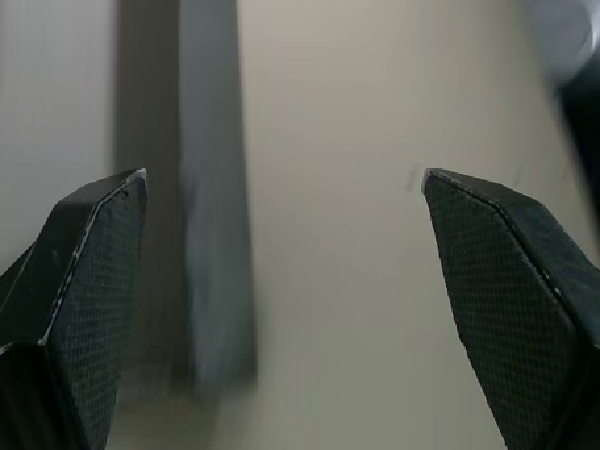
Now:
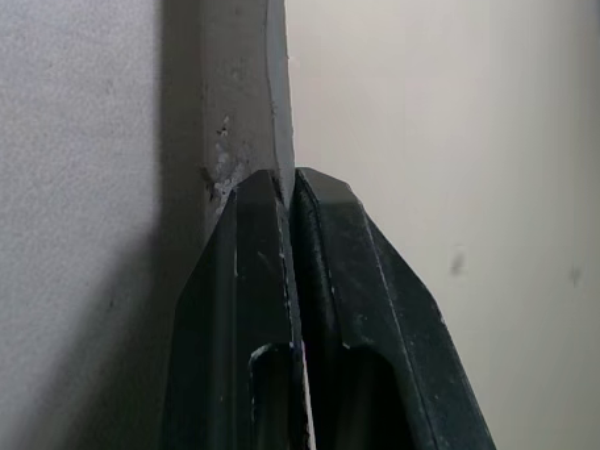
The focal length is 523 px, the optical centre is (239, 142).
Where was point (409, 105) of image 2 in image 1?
[346, 71]
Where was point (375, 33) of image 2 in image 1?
[306, 15]
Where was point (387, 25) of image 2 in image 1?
[316, 6]
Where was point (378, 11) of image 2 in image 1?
out of view
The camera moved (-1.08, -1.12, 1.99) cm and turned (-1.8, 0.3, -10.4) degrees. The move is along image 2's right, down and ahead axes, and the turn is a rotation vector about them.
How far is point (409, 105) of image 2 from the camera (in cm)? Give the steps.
Same point in image 1: (346, 71)
Lens distortion: small
Corrected for the turn = (346, 71) rotated by (1.8, -0.3, 10.4) degrees = (356, 75)
Shift in x = 356 - 409 = -53 px
Pixels from centre = 356 - 239 = 117 px
Depth = (focal length * move right - pixels from centre * move ahead) / shift = (523 * (-1.08) - 117 * 1.99) / (-53) = (-564.84 - 232.83) / (-53) = -797.67 / (-53) = 15.1 cm
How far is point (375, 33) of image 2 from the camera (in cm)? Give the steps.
Same point in image 1: (306, 15)
Lens distortion: small
Corrected for the turn = (306, 15) rotated by (1.8, -0.3, 10.4) degrees = (327, 12)
Shift in x = 327 - 375 = -48 px
Pixels from centre = 327 - 239 = 88 px
Depth = (focal length * move right - pixels from centre * move ahead) / shift = (523 * (-1.08) - 88 * 1.99) / (-48) = (-564.84 - 175.12) / (-48) = -739.96 / (-48) = 15.4 cm
